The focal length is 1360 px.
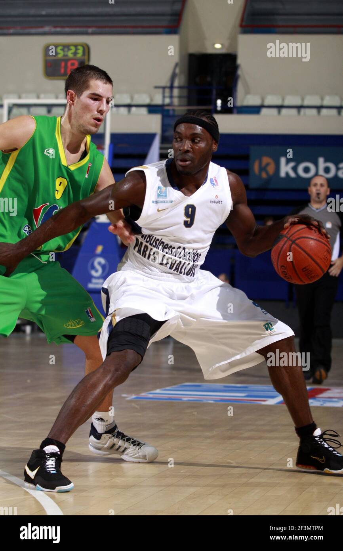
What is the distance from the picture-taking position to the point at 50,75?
2237 centimetres

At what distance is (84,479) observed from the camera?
6242 millimetres

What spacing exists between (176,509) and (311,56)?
2874cm

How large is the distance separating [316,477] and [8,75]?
99.0 ft

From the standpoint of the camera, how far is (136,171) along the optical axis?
6.83 meters

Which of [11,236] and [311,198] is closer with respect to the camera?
[11,236]

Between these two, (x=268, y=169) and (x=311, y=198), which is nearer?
(x=311, y=198)

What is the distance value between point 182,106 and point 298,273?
2441cm

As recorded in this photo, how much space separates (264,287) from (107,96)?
19.5 meters

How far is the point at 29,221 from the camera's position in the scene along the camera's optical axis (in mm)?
7227

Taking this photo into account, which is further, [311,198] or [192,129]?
[311,198]

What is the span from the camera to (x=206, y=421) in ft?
30.6

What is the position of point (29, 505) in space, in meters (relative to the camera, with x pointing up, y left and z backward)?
(-0.88, 0.55, -5.25)

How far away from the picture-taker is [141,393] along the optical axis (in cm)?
1166

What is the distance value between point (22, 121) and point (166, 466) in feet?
6.31

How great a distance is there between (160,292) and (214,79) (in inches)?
1168

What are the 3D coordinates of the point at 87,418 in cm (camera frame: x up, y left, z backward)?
(-62, 36, -591)

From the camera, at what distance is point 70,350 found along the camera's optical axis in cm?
1923

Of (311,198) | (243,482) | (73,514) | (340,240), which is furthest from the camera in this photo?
(340,240)

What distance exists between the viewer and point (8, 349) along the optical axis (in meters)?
19.1

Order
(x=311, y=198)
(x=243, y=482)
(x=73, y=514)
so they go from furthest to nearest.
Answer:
(x=311, y=198), (x=243, y=482), (x=73, y=514)

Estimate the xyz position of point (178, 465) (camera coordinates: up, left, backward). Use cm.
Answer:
(-96, -3, -692)

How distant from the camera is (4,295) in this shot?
673 centimetres
